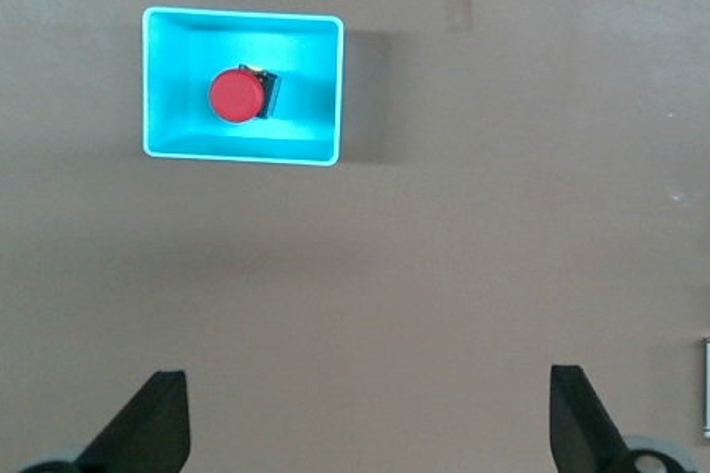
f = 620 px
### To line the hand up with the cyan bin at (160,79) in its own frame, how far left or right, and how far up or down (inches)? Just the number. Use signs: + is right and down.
-7, -4

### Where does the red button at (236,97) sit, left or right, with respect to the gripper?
left

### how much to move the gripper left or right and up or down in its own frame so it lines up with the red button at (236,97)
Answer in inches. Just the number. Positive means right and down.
-4, -3

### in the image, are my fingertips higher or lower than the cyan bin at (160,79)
lower

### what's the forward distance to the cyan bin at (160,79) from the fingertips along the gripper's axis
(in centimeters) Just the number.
30

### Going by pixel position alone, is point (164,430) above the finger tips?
no

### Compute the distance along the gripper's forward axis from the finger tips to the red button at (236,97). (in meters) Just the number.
0.28

